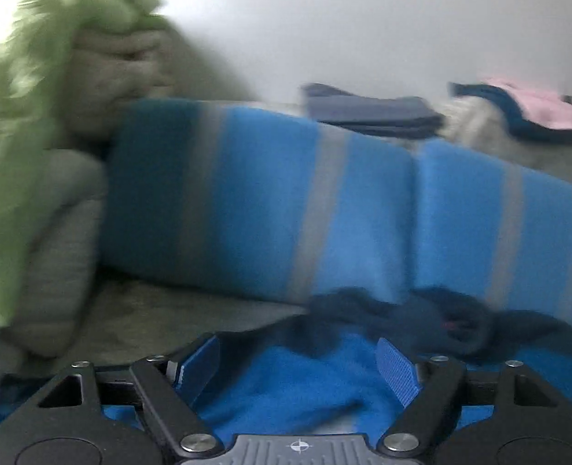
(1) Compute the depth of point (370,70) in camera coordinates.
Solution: 80.0 centimetres
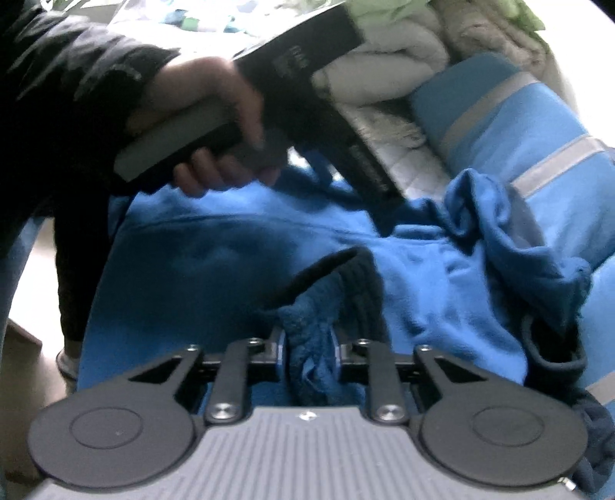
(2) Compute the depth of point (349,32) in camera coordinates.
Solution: 12.5 centimetres
